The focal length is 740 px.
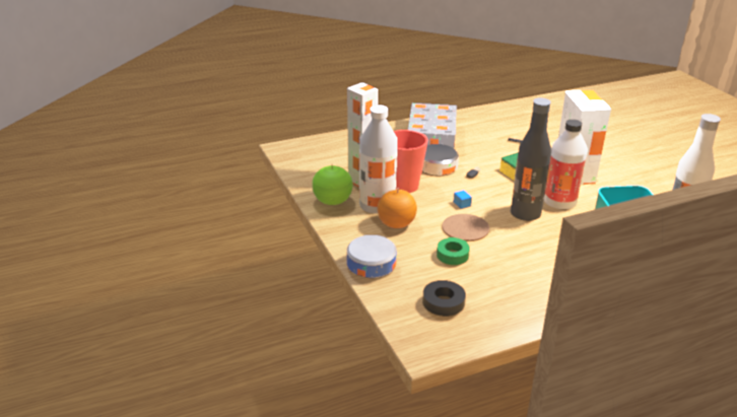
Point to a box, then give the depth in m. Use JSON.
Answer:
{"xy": [434, 123], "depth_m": 1.611}

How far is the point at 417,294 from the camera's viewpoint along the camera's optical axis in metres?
1.20

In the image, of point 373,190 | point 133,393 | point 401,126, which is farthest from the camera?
point 133,393

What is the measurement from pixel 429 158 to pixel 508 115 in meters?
0.36

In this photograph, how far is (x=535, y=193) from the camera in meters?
1.35

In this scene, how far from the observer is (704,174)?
1261 millimetres

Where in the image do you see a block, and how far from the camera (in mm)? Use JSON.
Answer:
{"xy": [462, 199], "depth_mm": 1406}

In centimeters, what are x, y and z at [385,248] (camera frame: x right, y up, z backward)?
(2.9, -6.7, -124.7)

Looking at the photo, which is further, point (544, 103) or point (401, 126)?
point (401, 126)

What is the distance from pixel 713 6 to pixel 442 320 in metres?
1.28

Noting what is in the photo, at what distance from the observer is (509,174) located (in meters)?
1.52

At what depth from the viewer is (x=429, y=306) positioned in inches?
45.45

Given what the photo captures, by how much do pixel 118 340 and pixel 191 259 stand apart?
0.42 m

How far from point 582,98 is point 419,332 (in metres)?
0.63

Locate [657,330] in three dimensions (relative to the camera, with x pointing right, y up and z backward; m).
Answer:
(0.278, -0.117, -0.702)

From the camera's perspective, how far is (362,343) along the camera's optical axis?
2.16 m

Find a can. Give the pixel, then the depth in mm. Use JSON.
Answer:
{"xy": [372, 256], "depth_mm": 1227}

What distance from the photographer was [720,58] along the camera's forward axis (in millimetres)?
1905

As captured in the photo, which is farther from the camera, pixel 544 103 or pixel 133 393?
pixel 133 393

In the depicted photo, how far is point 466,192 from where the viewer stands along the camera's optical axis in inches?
56.16
